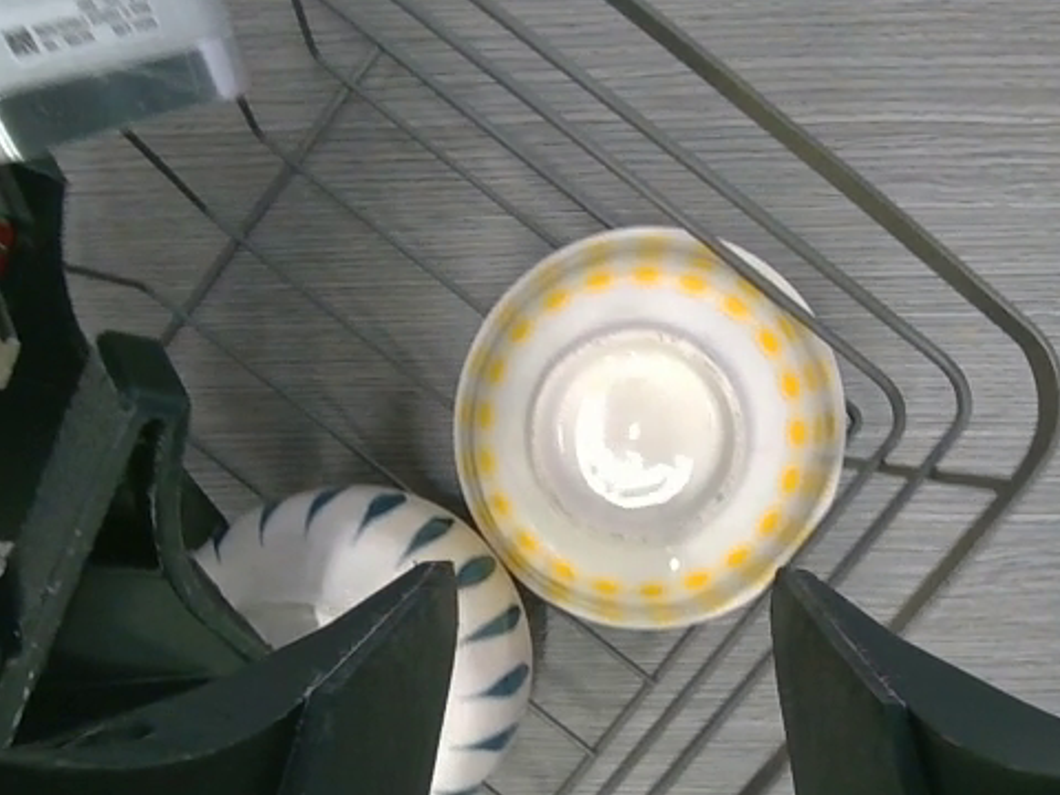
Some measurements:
In reality, the yellow sun-patterned bowl located at (650, 416) is 4.1 inches wide.
Measured from the camera, the farther of the dish rack located at (904, 440) and the yellow sun-patterned bowl located at (650, 416) is the dish rack.
